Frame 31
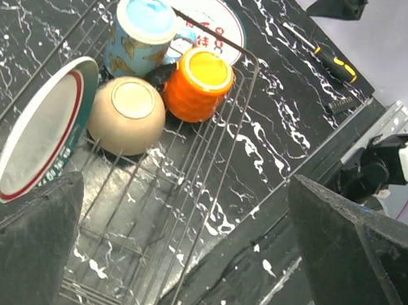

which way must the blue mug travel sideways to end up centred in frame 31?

Right

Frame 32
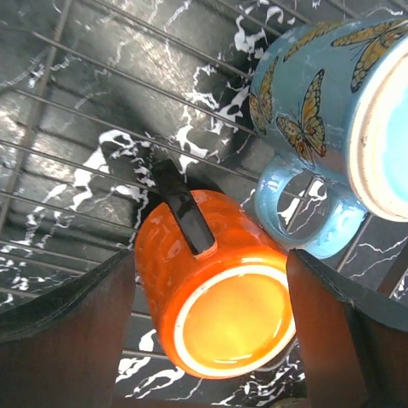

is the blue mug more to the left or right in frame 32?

Right

